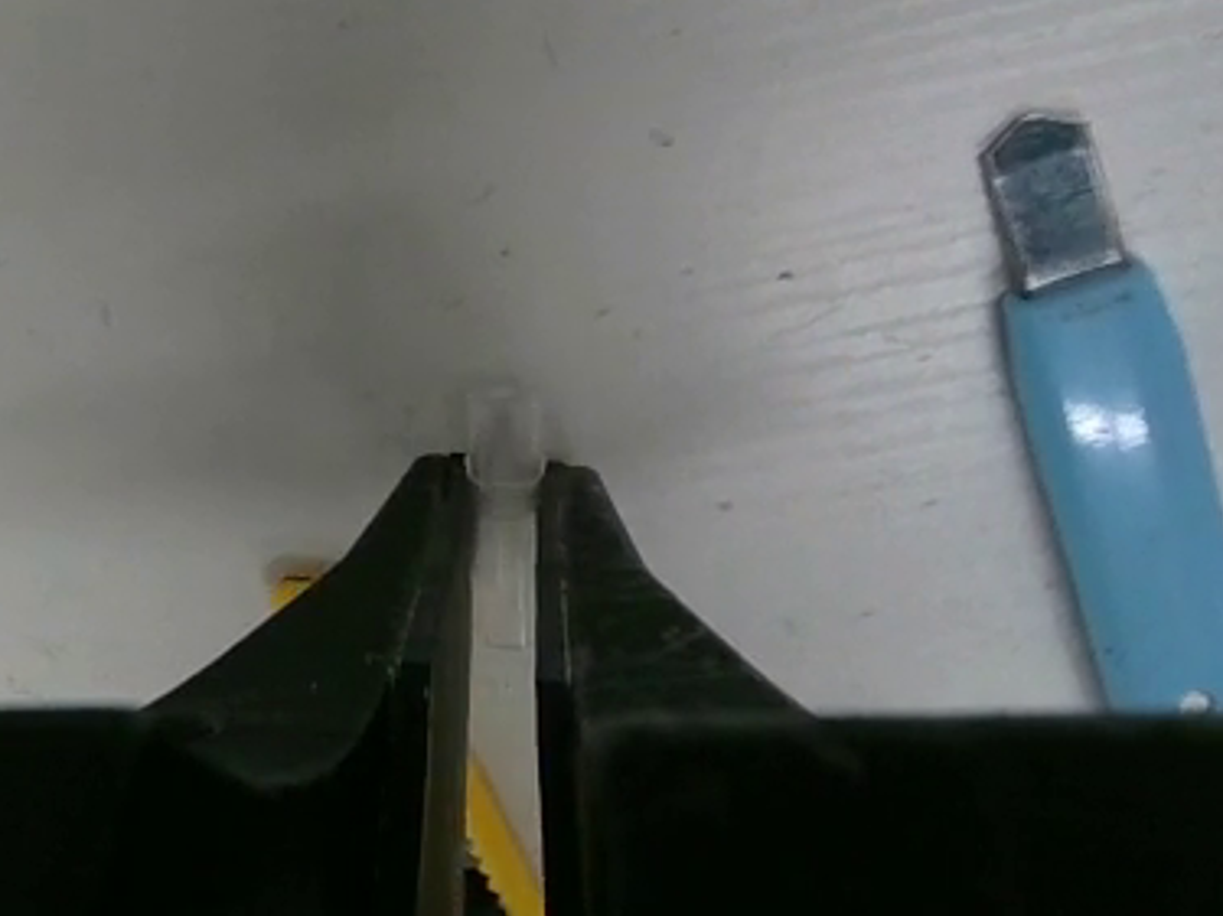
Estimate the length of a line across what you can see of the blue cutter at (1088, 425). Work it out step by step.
Actual size ≈ 1.8 cm
Edge pixels: (1029, 441), (1196, 399)
Size in pixels = √((1196 − 1029)² + (441 − 399)²) = 172 px
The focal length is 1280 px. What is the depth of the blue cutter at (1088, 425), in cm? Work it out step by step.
Distance from the camera = focal length × actual size ÷ size in pixels = 1280 × 1.8 ÷ 172 = 13.4 cm
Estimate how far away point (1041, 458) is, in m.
0.143
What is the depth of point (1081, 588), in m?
0.150
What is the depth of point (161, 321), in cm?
14.6
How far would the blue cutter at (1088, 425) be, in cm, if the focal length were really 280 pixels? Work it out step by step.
Distance from the camera = focal length × actual size ÷ size in pixels = 280 × 1.8 ÷ 172 = 2.9 cm
